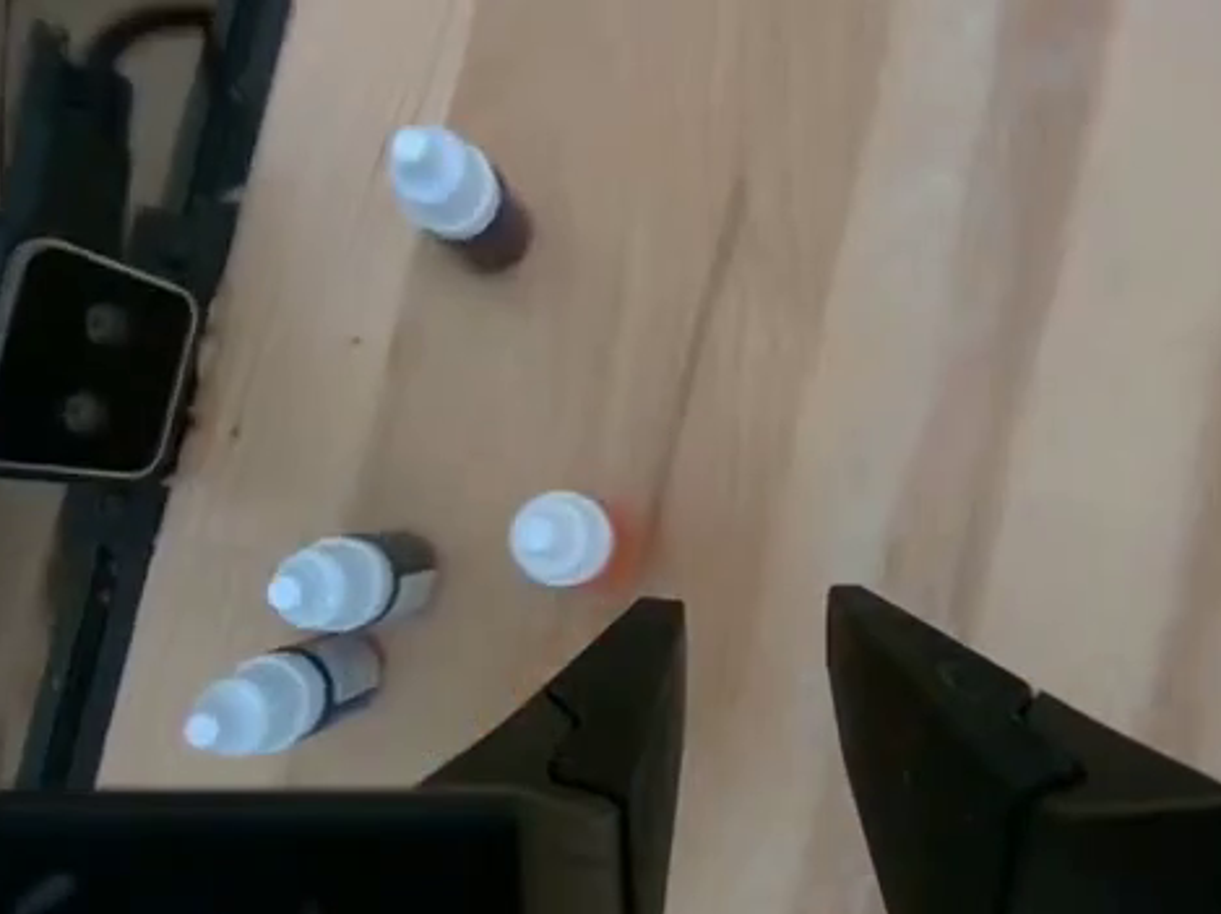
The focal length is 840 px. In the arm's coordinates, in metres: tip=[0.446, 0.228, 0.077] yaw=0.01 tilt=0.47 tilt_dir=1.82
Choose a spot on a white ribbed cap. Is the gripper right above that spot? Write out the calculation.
White ribbed cap: at (443, 178)
Where the gripper would land: (766, 593)
Gap right in the picture ≈ -0.055 m
Gap up in the picture ≈ 0.075 m
Picture right, in the arm's axes = (cos(yaw), sin(yaw)) = (cos(0.01), sin(0.01)) = (1.000, 0.010)
Picture up, in the arm's axes = (-sin(yaw), cos(yaw)) = (-0.010, 1.000)
Move = gap right × picture right + gap up × picture up = -0.055 × (1.000, 0.010) + 0.075 × (-0.010, 1.000) = (-0.056, 0.074) m
Target = tip + move = (0.446, 0.228) + (-0.056, 0.074) = (0.390, 0.302) m
Length of the move = √((-0.056)² + 0.074²) = 0.093 m
Lined up (within 0.02 m)? 0.093 ≥ 0.02, so no
